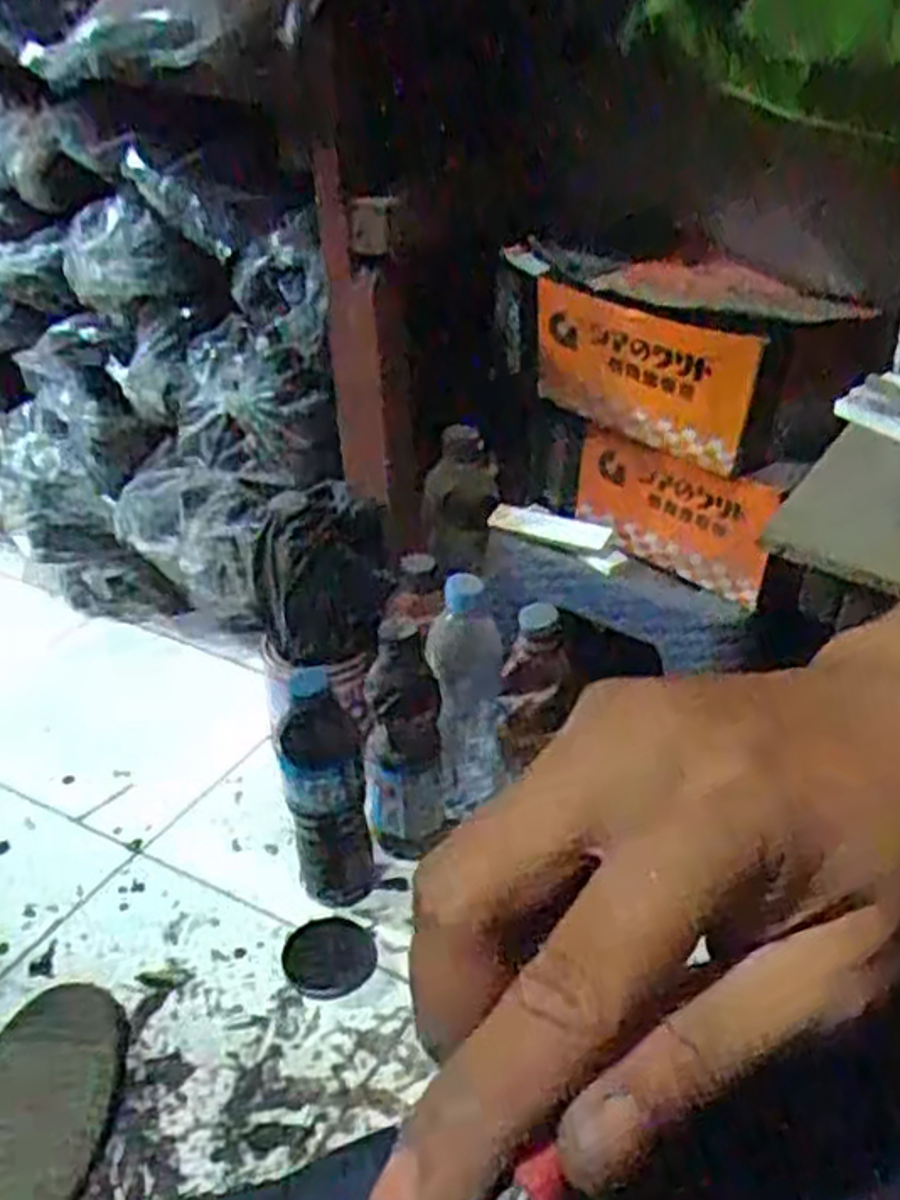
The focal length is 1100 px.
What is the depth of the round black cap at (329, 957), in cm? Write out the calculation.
Opposite edges: (280, 957), (378, 957)
Actual size ≈ 7.8 cm
Size in the image = 378 - 280 = 98 px
Distance from the camera = focal length × actual size / size in the image = 1100 × 7.8 / 98 = 87.6 cm
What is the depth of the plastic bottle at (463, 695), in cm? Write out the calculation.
Opposite edges: (460, 572), (460, 819)
Actual size ≈ 21.7 cm
Size in the image = 819 - 572 = 247 px
Distance from the camera = focal length × actual size / size in the image = 1100 × 21.7 / 247 = 96.6 cm
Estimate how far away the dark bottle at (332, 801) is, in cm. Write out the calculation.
Opposite edges: (307, 668), (341, 908)
Actual size ≈ 19.4 cm
Size in the image = √((341 - 307)² + (908 - 668)²) = 242 px
Distance from the camera = focal length × actual size / size in the image = 1100 × 19.4 / 242 = 88.2 cm
